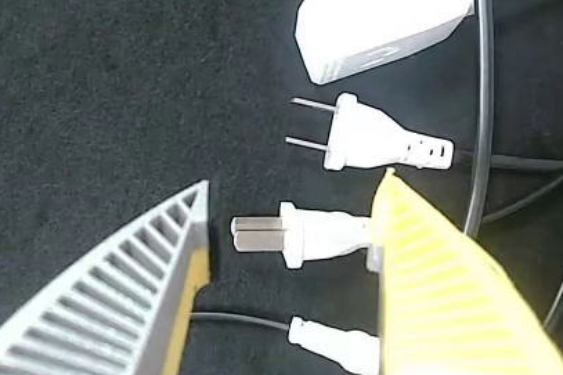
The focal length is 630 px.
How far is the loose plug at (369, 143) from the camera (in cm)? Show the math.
Physical span ≈ 1.9 cm
Edge pixels: (369, 107), (369, 168)
Span in the image = 168 - 107 = 61 px
Depth = focal length * physical span / span in the image = 630 * 1.9 / 61 = 19.6 cm
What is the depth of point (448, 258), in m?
0.102
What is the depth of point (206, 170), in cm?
20.2
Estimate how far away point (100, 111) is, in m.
0.207
